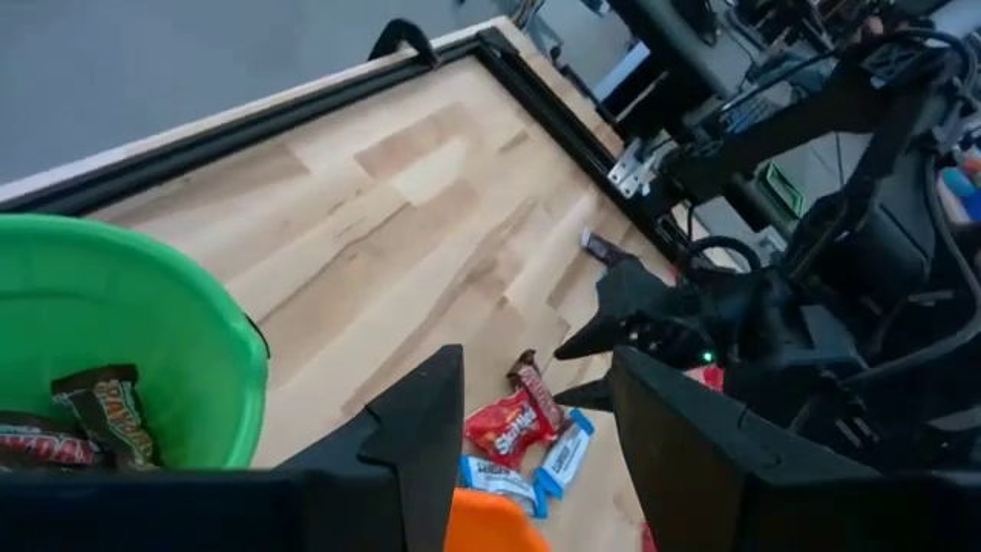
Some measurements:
If the camera photo were rotated 360 degrees, which side of the red candy wrapper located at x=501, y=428 would the dark brown candy located at x=97, y=391 appear on: left or right?
=> left
Asked which side of the red candy wrapper the dark brown candy located at x=97, y=391 is on, which answer would be a lie, left or right?
=> right
To focus on the dark brown candy located at x=97, y=391 instead of the red candy wrapper, should a photographer set the lens farther or nearer?
=> nearer
